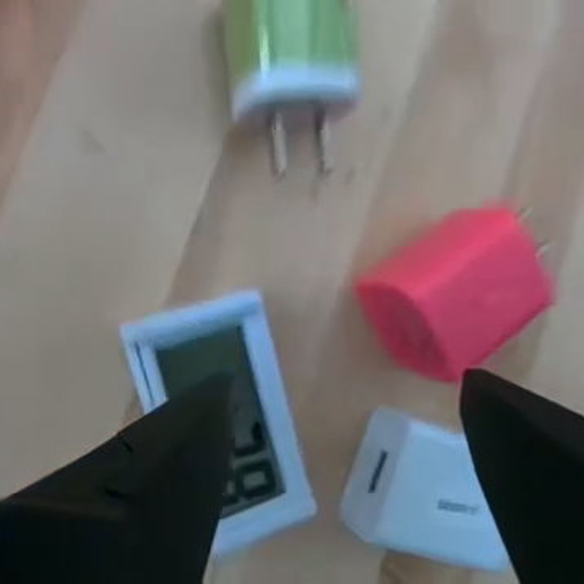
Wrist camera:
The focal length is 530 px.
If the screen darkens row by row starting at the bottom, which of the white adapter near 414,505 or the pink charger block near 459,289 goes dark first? the white adapter
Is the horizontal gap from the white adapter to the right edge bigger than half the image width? no
